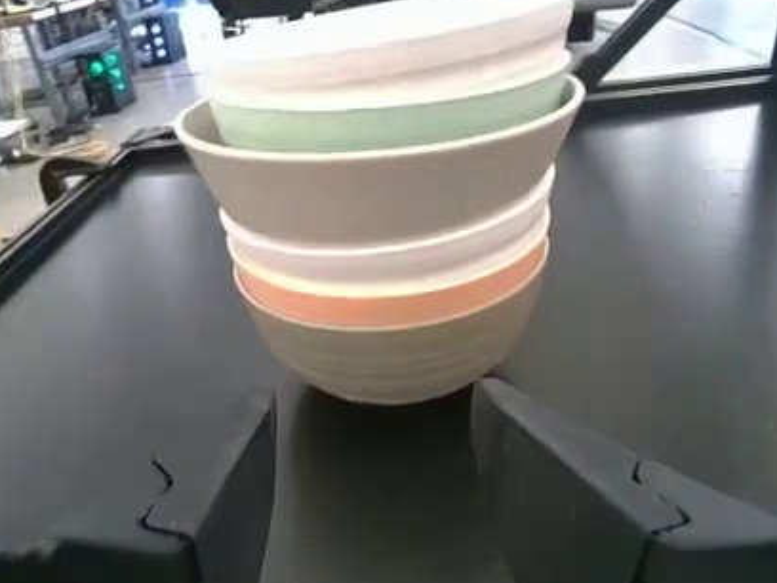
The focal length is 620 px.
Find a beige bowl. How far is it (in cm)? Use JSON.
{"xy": [389, 195], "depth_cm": 21.1}
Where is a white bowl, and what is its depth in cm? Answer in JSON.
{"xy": [444, 254], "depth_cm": 22.9}
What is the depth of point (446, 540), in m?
0.247
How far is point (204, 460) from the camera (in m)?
0.074
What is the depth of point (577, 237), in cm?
43.9
